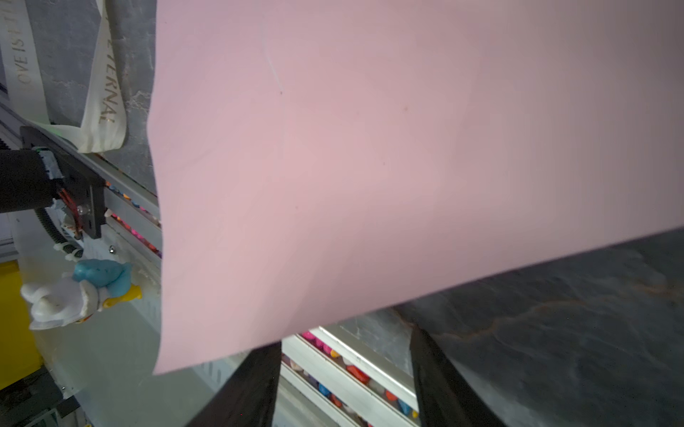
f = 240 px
How far apart, point to point, are the spot at (618, 36) and the spot at (204, 370) in millimetres? A rough figure will do.
312

Tell me the distance between the camera and the spot at (204, 370). In millimetres, please. A rough figure will do.
216

Say whether the spot at (64, 217) is located less than 100mm from the camera that shot this. Write 1 for yes and 0 for no.
0

dist the spot at (109, 84) to the spot at (610, 41) in millimetres? A rough figure will do.
291

How far off is the spot at (618, 36) from whoever took this picture in millimetres? A rough figure will do.
67

